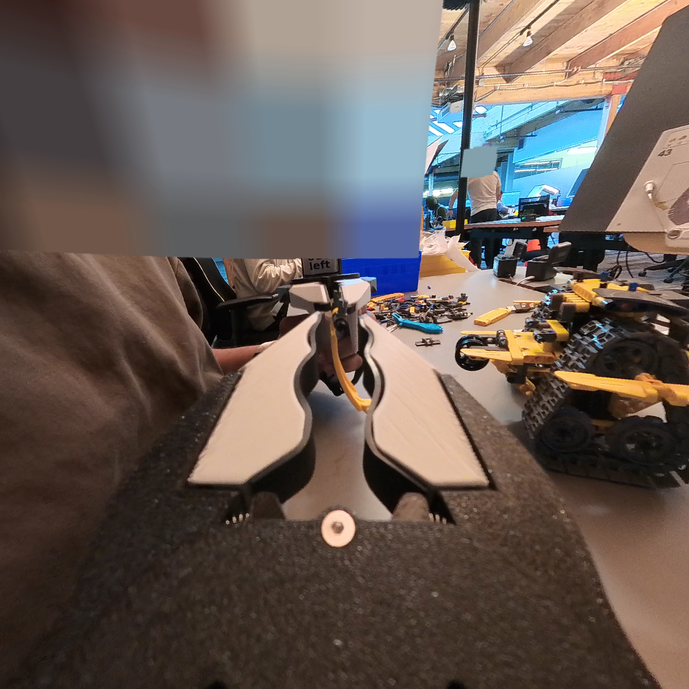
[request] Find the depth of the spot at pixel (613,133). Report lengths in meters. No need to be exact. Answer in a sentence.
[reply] The range from the camera to the spot at pixel (613,133) is 0.43 m.
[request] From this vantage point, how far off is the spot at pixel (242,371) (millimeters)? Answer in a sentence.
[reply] The range from the camera to the spot at pixel (242,371) is 96 mm.
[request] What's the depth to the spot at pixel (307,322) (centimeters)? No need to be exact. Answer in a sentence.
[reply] The distance from the camera to the spot at pixel (307,322) is 12 cm.
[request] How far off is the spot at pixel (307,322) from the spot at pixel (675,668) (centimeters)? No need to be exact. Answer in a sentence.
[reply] Taking depth into account, the spot at pixel (675,668) and the spot at pixel (307,322) are 21 cm apart.
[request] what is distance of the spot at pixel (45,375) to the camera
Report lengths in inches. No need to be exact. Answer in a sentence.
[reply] The distance from the camera to the spot at pixel (45,375) is 6 in.
